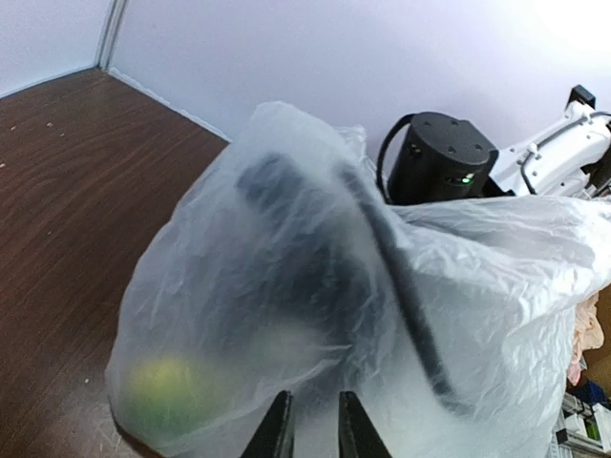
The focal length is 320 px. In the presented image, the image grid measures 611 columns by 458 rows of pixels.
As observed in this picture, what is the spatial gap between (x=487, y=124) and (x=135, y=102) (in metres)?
0.632

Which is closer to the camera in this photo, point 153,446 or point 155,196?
point 153,446

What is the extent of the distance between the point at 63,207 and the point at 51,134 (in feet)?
0.500

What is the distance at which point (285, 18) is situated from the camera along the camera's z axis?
18.11 inches

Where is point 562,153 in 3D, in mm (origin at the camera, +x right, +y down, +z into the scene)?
(249, -86, 248)

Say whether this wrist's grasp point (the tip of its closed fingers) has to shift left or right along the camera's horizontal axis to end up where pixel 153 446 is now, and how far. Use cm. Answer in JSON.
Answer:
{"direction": "left", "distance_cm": 11.7}

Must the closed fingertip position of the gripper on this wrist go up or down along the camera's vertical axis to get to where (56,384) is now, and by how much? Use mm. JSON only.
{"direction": "down", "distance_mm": 63}

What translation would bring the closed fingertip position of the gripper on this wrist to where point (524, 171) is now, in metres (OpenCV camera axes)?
(0.197, -0.116, 0.160)

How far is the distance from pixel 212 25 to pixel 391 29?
1.054ft

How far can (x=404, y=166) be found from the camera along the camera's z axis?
201 mm

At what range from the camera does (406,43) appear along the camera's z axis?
0.448m

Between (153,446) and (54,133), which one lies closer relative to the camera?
(153,446)

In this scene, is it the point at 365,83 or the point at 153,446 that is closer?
the point at 153,446

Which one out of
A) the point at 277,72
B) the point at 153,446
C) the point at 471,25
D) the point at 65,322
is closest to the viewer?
the point at 153,446

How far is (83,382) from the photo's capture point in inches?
7.76

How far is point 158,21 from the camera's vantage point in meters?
0.487

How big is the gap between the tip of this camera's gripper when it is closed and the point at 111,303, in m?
0.251

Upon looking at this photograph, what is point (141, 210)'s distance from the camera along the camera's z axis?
0.348 metres

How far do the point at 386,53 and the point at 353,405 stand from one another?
53.3cm

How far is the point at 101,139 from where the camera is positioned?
38.4 cm

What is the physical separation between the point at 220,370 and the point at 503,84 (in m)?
0.580

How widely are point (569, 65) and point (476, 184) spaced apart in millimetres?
469

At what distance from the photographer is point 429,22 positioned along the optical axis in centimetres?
41.8

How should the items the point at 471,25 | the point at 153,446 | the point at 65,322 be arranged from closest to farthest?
the point at 153,446
the point at 65,322
the point at 471,25

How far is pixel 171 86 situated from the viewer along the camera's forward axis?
1.860 ft

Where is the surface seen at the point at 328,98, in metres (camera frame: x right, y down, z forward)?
(0.027, -0.247, 0.530)

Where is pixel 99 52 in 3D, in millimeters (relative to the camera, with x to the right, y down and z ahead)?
(-461, -403, 507)
